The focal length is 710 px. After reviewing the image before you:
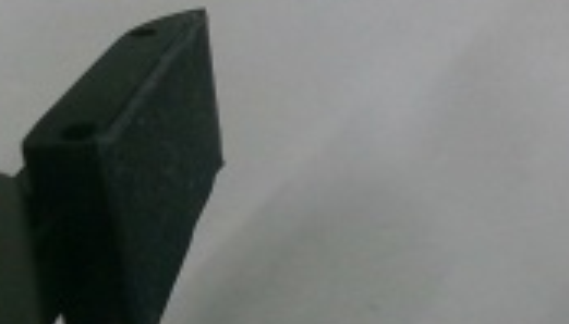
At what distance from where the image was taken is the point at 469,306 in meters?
0.13

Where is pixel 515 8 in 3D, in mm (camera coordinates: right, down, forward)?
(52, -35, 154)

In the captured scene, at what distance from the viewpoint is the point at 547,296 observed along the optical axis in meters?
0.13

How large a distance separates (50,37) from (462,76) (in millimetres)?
87

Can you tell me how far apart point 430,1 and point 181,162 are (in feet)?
0.28

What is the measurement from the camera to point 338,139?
0.14m

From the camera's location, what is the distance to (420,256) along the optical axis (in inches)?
5.20

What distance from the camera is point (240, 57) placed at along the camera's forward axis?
15.1 centimetres

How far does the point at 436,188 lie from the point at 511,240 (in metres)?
0.02

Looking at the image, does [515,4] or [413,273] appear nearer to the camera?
[413,273]

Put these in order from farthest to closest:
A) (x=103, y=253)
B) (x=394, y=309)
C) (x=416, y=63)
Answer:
(x=416, y=63) → (x=394, y=309) → (x=103, y=253)

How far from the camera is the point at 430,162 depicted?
140 mm

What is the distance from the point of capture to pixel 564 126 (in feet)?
0.46

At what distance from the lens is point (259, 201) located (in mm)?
138

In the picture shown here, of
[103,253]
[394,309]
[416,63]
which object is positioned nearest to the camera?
[103,253]

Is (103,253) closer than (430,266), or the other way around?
(103,253)

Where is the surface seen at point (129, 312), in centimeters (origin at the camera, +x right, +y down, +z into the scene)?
(-1.6, 1.6, 8.2)

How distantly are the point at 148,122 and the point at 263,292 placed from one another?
0.06m

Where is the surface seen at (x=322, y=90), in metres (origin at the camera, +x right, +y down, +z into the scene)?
(0.008, -0.015, 0.147)

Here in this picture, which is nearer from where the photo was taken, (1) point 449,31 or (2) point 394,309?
(2) point 394,309

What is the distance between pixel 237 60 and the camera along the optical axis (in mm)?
151

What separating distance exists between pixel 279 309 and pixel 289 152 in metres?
0.03

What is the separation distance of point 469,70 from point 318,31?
0.03 m
